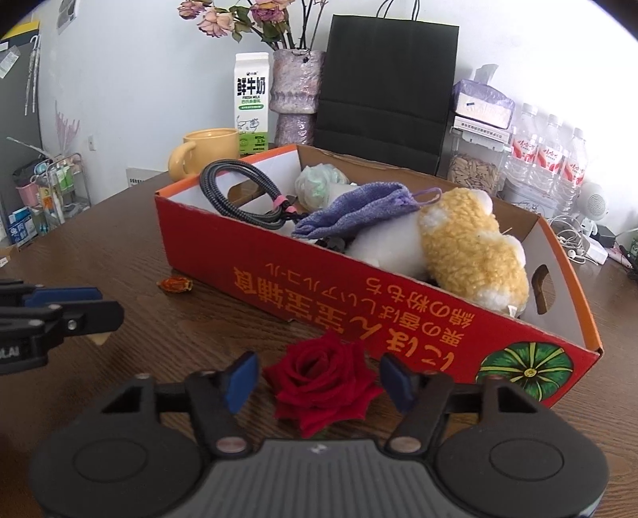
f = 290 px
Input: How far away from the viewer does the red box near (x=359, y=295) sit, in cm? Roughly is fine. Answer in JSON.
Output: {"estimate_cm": 16}
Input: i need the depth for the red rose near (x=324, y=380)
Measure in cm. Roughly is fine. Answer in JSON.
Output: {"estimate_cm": 13}
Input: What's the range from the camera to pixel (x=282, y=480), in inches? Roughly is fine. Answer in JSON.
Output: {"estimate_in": 2}
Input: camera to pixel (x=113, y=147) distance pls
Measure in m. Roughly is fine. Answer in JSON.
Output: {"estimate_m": 1.01}
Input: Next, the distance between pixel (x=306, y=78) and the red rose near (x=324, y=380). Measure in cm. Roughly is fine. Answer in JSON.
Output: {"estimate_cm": 59}
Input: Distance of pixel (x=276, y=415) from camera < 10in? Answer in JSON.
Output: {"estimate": true}
